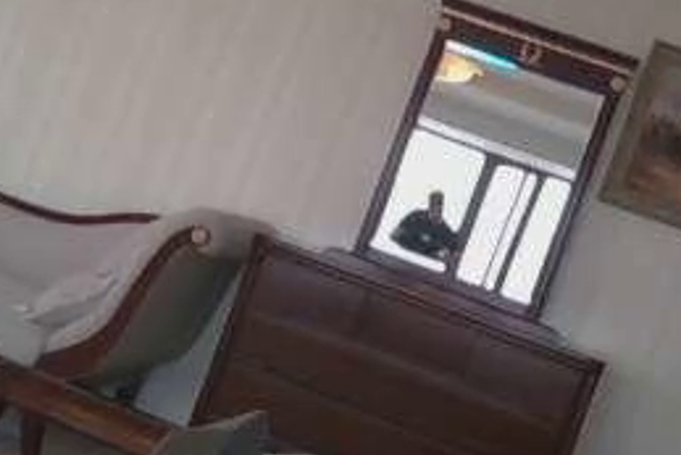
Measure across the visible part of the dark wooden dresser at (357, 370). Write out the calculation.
Physical size ≈ 112.6 cm
Edges: (230, 322), (572, 451)
Size in the image = sqrt((572 - 230)^2 + (451 - 322)^2) = 366 px
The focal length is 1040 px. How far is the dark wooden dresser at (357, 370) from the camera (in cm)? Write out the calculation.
Depth = focal length * physical size / size in the image = 1040 * 112.6 / 366 = 320.0 cm
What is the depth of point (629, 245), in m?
3.63
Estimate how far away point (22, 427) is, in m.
2.90
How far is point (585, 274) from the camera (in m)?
3.64
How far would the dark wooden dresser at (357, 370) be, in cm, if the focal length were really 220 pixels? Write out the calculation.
Depth = focal length * physical size / size in the image = 220 * 112.6 / 366 = 67.7 cm
